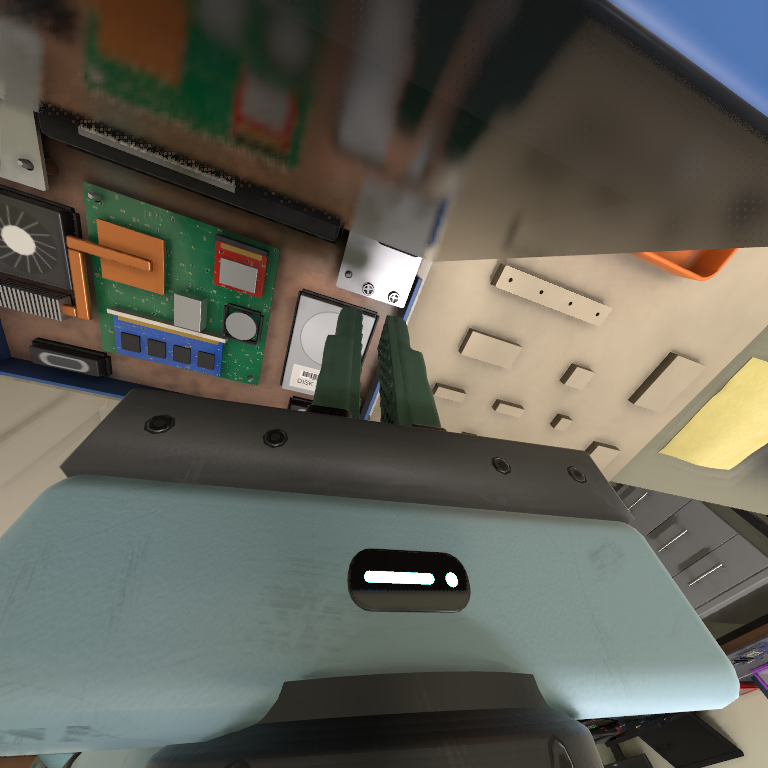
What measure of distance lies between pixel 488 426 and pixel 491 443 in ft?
0.793

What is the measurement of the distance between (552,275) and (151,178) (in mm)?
271

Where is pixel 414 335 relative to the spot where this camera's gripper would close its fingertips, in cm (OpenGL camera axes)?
(3.2, 1.2, -9.1)

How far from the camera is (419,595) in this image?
0.042m

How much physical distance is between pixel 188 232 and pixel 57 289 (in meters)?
0.100

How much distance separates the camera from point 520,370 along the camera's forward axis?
26.8 cm

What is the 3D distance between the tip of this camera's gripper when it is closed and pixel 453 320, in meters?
0.110

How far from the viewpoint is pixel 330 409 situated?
8.1 cm

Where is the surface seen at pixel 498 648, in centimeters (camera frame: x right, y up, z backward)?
(1.6, -3.7, -4.0)

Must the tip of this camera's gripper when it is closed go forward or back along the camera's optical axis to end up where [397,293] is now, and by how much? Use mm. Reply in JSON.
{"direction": "forward", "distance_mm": 44}

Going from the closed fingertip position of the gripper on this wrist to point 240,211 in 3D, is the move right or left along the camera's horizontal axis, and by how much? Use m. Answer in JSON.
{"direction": "left", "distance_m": 0.081}

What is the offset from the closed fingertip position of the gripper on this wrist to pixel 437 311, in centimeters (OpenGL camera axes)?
(4.9, 2.9, -8.2)

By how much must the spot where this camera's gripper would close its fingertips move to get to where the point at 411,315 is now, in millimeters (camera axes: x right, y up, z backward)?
(29, 26, -82)

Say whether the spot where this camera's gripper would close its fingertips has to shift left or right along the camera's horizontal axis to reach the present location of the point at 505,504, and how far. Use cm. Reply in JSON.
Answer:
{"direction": "right", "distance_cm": 3.2}

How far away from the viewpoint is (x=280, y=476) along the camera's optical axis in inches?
2.07

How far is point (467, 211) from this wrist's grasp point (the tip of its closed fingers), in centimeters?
8.9

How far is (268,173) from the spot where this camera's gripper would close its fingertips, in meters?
0.075

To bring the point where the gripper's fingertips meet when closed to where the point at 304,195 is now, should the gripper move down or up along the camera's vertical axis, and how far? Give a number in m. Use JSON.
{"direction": "up", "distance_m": 0.043}

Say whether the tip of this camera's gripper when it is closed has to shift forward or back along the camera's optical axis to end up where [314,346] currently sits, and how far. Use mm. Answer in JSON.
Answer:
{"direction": "forward", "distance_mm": 69}

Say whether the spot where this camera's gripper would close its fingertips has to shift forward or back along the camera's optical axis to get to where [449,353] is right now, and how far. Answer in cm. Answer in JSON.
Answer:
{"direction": "forward", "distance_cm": 10.2}
